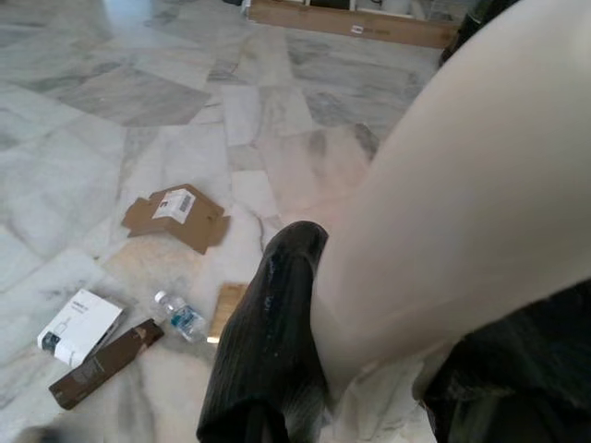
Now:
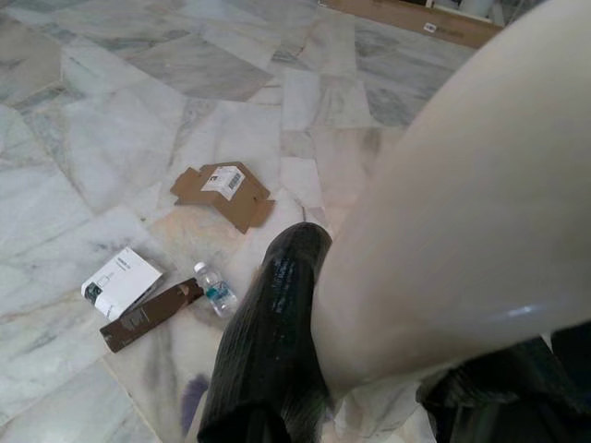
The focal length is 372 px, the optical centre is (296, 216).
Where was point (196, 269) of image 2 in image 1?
[156, 299]
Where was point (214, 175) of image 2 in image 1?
[164, 201]
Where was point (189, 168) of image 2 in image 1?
[138, 198]
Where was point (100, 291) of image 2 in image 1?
[58, 339]
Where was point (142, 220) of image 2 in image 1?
[95, 258]
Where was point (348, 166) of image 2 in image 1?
[298, 171]
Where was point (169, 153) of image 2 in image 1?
[115, 187]
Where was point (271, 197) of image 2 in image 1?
[225, 213]
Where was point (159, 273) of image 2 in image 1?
[119, 309]
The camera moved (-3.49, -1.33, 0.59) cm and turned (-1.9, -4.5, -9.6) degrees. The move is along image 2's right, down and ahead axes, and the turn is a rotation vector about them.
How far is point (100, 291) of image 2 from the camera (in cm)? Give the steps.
In image 1: (58, 339)
Lens distortion: small
With the camera's turn undone = (58, 339) rotated by (1.9, 4.5, 9.6) degrees = (84, 284)
Parallax in x = 84 − 100 = -16 px
Pixels from centre = 84 − 296 = -212 px
Depth = (focal length × move right − pixels from centre × move ahead) / parallax = (372 × (-3.49) − (-212) × 0.59) / (-16) = (-1298.28 − (-125.08)) / (-16) = -1173.2 / (-16) = 73.3 cm
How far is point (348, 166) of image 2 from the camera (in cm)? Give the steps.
In image 1: (298, 171)
Lens distortion: small
With the camera's turn undone = (298, 171) rotated by (1.9, 4.5, 9.6) degrees = (336, 162)
Parallax in x = 336 − 348 = -12 px
Pixels from centre = 336 − 296 = 40 px
Depth = (focal length × move right − pixels from centre × move ahead) / parallax = (372 × (-3.49) − 40 × 0.59) / (-12) = (-1298.28 − 23.6) / (-12) = -1321.88 / (-12) = 110.2 cm
